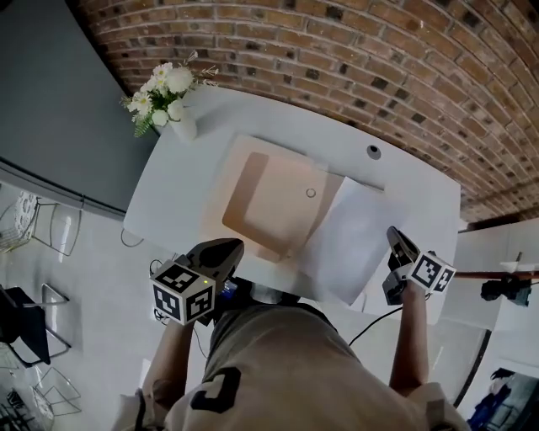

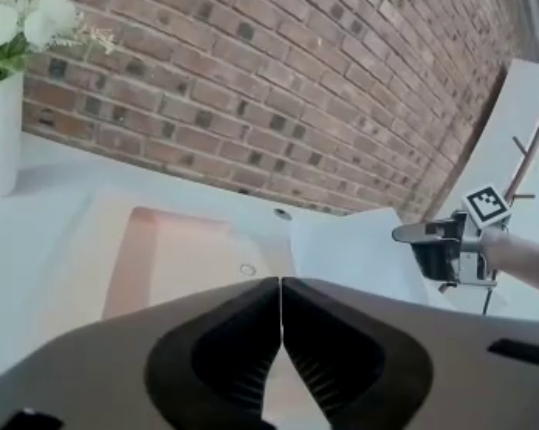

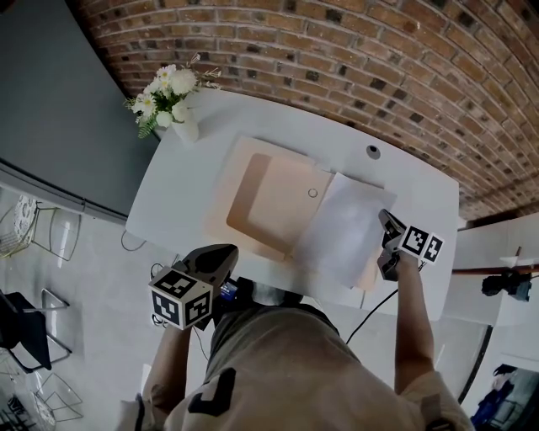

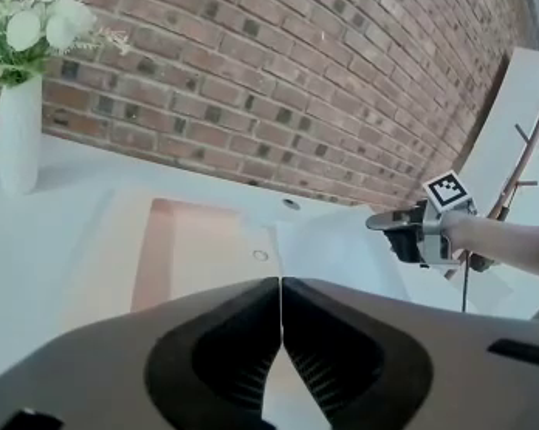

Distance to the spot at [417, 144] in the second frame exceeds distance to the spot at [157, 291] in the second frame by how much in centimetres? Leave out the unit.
56.3
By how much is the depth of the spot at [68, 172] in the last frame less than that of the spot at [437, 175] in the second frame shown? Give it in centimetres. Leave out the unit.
68.8
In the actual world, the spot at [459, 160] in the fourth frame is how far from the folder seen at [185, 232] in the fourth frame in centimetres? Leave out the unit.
144.5
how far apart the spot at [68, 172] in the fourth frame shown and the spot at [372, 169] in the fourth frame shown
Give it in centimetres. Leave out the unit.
97.0
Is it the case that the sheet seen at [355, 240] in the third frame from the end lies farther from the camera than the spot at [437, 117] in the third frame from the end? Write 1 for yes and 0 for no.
0
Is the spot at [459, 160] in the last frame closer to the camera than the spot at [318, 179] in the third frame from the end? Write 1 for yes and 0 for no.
0
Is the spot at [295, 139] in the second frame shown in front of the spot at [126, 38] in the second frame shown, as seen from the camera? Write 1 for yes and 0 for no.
0
